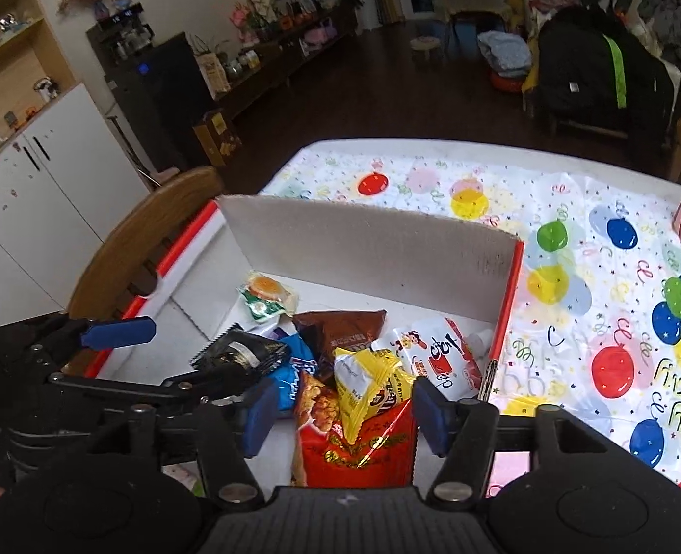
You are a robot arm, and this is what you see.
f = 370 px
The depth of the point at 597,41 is 42.1 in.
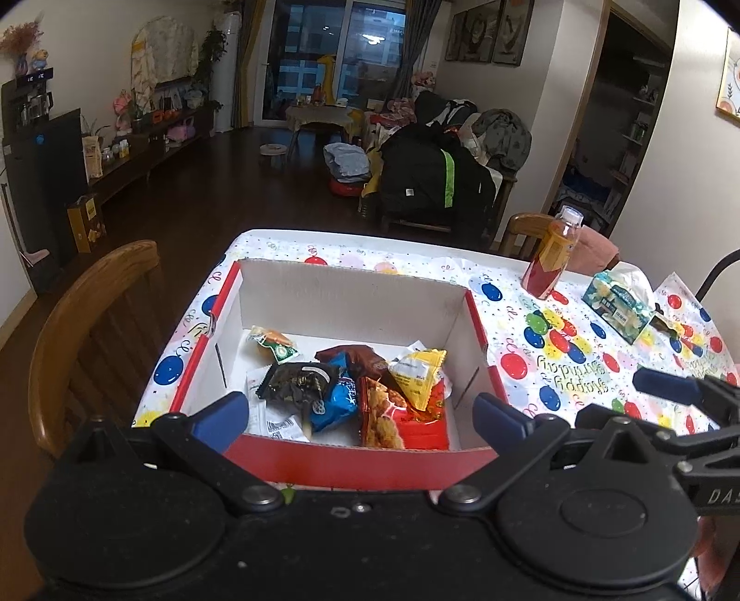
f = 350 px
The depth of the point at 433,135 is 76.6 in.
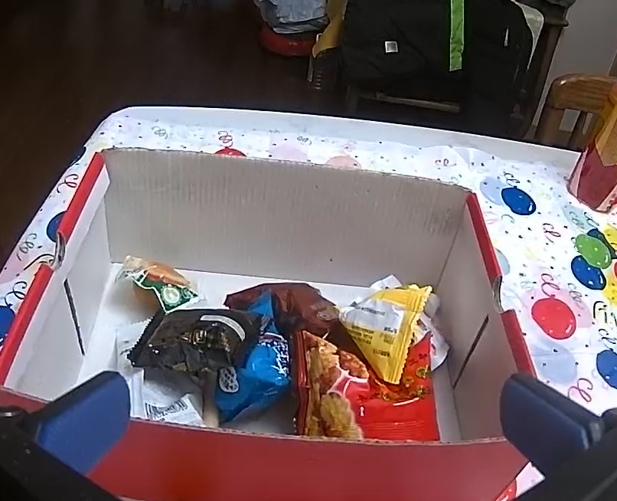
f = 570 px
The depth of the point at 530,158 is 26.9 in.
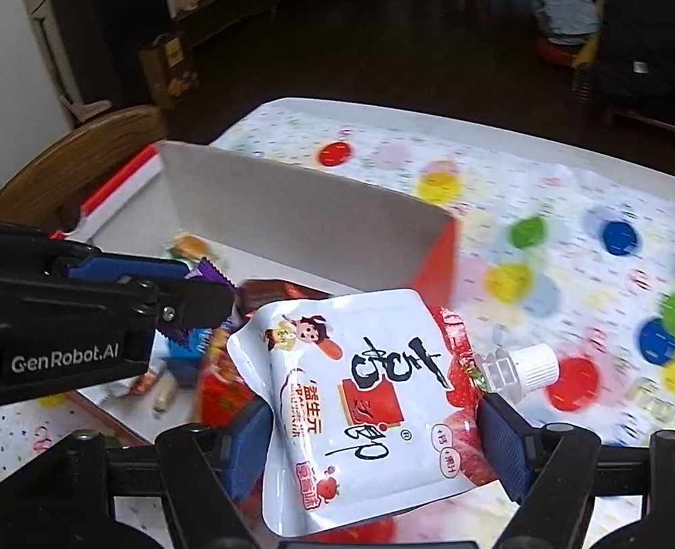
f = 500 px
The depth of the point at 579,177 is 19.0 in.
